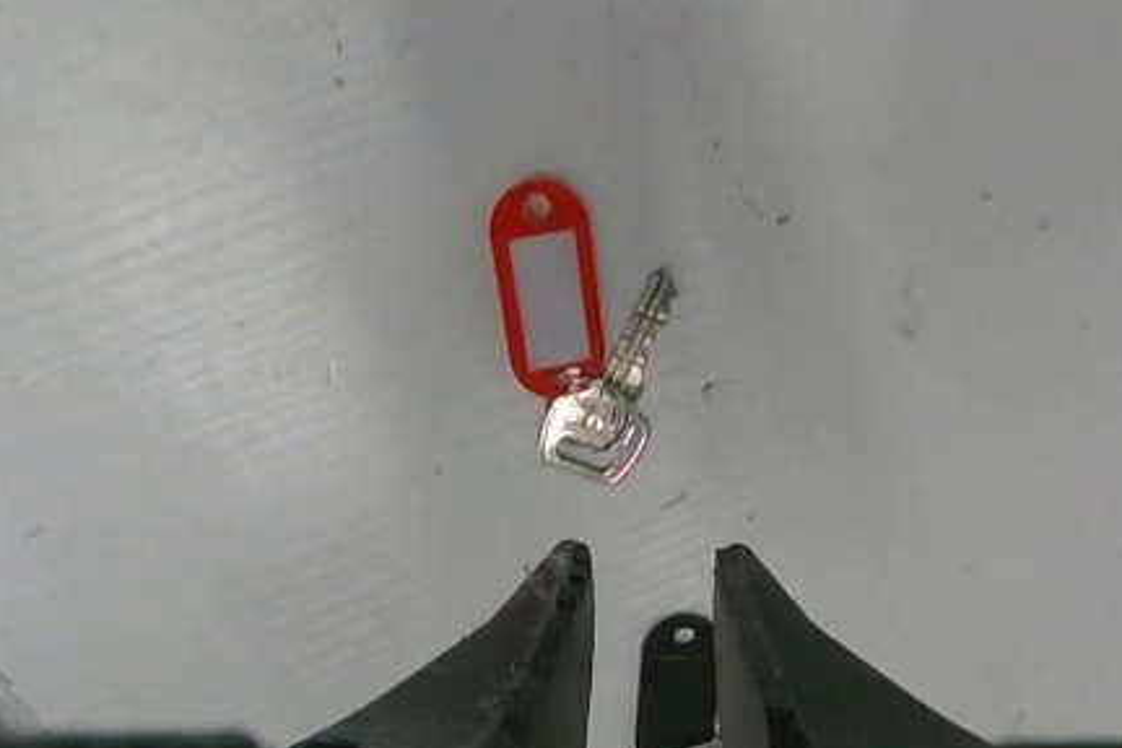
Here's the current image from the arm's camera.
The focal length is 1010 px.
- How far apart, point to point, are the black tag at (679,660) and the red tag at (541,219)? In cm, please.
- 11.9cm
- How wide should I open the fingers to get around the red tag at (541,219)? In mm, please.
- 21mm
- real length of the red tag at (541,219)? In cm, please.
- 4.8cm
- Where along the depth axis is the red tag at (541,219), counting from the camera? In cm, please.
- 21.9cm
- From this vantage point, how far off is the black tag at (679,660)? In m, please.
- 0.265m
